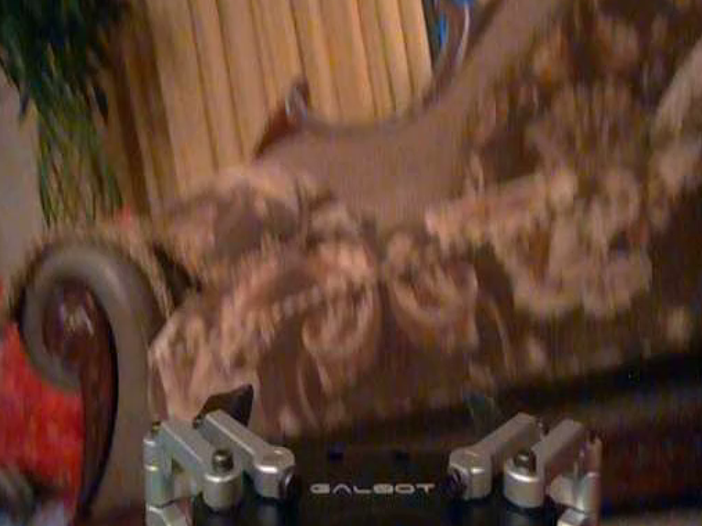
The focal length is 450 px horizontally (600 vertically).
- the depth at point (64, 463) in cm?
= 102.2
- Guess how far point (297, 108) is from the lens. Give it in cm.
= 171.3
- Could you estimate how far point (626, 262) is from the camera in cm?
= 64.0
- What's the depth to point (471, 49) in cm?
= 158.6
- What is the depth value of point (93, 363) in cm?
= 89.6
